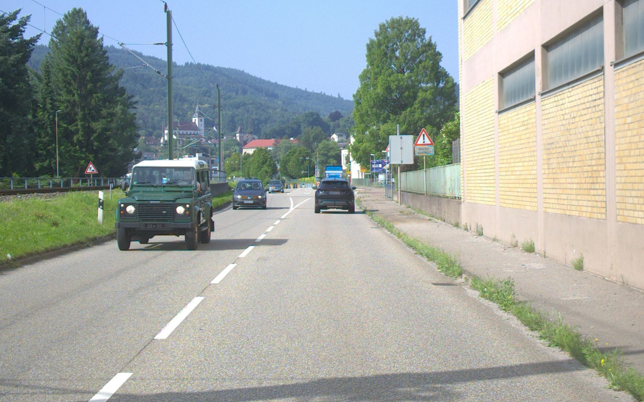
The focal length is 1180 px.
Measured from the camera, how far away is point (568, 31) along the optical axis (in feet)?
63.5

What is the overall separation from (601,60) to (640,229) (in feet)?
11.0

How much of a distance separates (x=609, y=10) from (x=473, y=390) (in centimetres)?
928

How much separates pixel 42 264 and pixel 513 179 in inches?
409

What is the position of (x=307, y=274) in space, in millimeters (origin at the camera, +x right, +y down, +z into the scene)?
(-239, 1171, 18901)

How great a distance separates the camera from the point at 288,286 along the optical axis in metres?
16.8

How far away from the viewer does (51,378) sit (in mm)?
9120

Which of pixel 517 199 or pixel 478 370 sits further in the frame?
pixel 517 199

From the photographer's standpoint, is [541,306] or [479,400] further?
[541,306]

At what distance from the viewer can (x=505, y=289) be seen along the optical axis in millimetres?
14888

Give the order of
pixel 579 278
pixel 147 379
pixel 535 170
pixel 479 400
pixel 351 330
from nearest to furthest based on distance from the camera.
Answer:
pixel 479 400 < pixel 147 379 < pixel 351 330 < pixel 579 278 < pixel 535 170

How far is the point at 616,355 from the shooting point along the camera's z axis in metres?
9.76

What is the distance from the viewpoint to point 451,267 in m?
19.6

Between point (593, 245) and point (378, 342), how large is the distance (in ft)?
25.5

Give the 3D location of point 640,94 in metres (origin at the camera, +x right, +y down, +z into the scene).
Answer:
(3.98, -1.32, 14.74)

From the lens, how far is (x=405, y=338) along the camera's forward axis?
447 inches

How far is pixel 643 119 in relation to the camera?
1476cm

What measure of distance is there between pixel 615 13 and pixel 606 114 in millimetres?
1444

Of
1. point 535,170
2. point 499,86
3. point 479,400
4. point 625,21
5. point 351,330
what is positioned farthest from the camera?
point 499,86

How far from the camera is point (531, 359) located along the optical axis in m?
10.1

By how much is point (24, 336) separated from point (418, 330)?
390 cm

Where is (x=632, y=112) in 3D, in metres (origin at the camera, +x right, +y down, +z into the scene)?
(4.01, -1.14, 15.27)

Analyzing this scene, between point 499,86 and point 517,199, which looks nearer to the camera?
point 517,199
